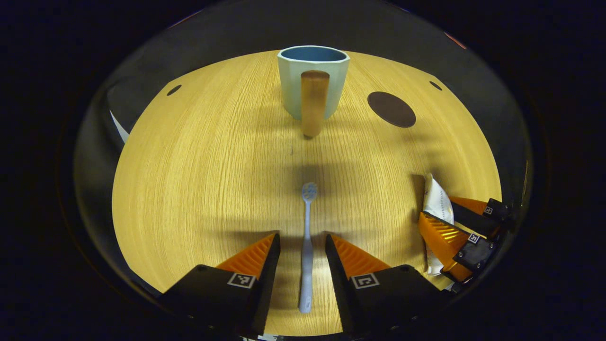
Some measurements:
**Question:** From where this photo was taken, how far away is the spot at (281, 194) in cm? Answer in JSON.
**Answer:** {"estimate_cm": 18.2}

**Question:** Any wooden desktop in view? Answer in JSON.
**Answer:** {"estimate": true}

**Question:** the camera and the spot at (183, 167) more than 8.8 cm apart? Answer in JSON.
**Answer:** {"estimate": true}

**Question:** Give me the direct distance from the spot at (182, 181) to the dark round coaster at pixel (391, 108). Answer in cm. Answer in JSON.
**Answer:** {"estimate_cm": 41.4}

